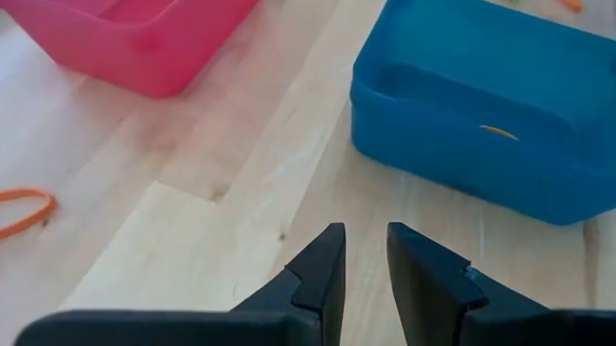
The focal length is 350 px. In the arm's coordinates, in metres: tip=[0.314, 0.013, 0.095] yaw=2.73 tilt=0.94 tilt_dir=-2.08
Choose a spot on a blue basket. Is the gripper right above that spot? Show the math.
Blue basket: pixel (509, 105)
Where the gripper would land: (328, 318)
Gap right in the picture ≈ 0.149 m
Gap up in the picture ≈ 0.172 m
Picture right, in the arm's axes = (cos(yaw), sin(yaw)) = (cos(2.73), sin(2.73)) = (-0.916, 0.400)
Picture up, in the arm's axes = (-sin(yaw), cos(yaw)) = (-0.400, -0.916)
Move = gap right × picture right + gap up × picture up = 0.149 × (-0.916, 0.400) + 0.172 × (-0.400, -0.916) = (-0.205, -0.098) m
Target = tip + move = (0.314, 0.013) + (-0.205, -0.098) = (0.109, -0.085) m
Length of the move = √((-0.205)² + (-0.098)²) = 0.227 m
Lined up (within 0.02 m)? 0.227 ≥ 0.02, so no
